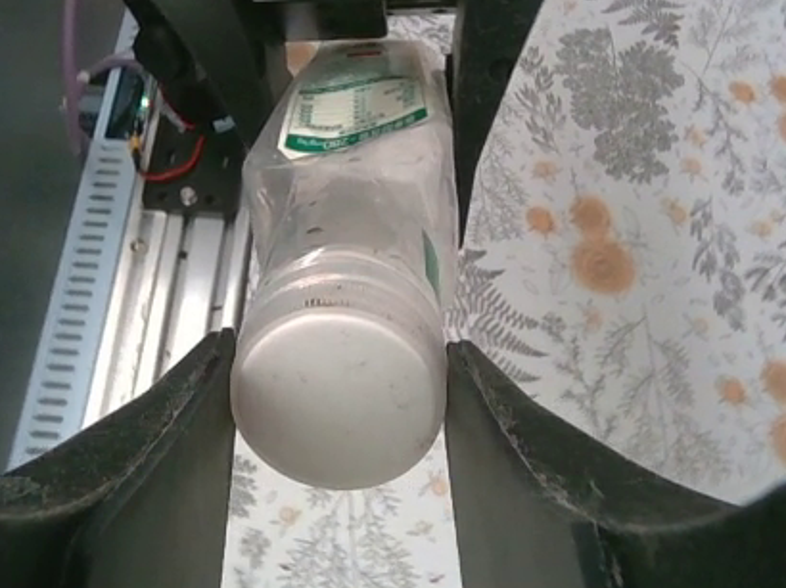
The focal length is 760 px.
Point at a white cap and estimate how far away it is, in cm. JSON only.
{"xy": [338, 384], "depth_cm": 13.4}
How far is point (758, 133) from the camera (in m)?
0.60
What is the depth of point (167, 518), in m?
0.09
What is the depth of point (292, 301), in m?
0.14
